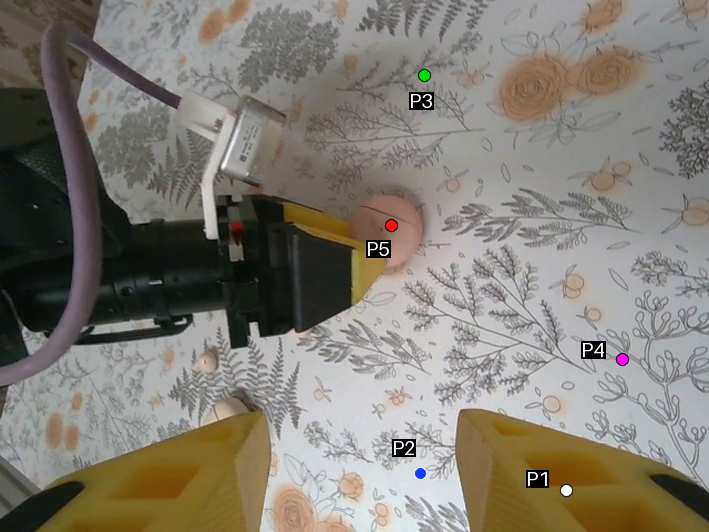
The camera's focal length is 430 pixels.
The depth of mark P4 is 8.9 inches.
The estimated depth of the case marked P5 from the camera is 11.3 inches.
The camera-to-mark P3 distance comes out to 12.6 inches.
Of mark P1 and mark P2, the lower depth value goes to mark P1.
